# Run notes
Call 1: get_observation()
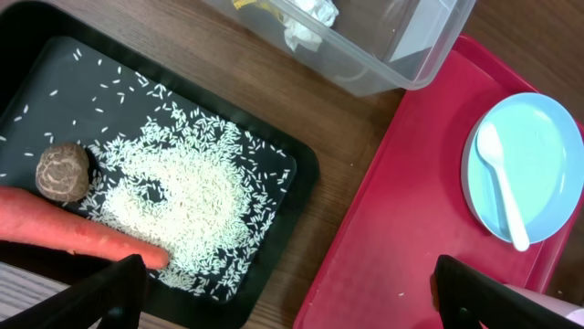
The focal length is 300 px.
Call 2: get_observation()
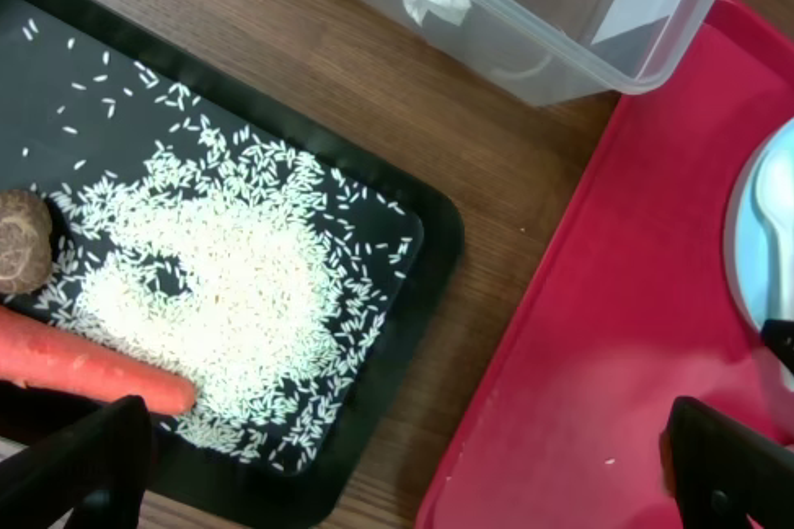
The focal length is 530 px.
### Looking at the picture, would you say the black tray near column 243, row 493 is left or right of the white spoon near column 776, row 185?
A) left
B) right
A) left

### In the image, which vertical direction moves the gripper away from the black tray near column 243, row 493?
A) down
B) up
B) up

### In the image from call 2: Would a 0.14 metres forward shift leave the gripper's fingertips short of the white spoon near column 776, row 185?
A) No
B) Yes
B) Yes

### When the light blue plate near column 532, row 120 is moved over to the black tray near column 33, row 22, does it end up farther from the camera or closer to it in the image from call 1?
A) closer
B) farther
A) closer

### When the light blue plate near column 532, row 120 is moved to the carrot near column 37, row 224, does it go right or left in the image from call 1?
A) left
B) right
A) left

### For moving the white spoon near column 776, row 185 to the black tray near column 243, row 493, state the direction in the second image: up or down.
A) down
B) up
A) down

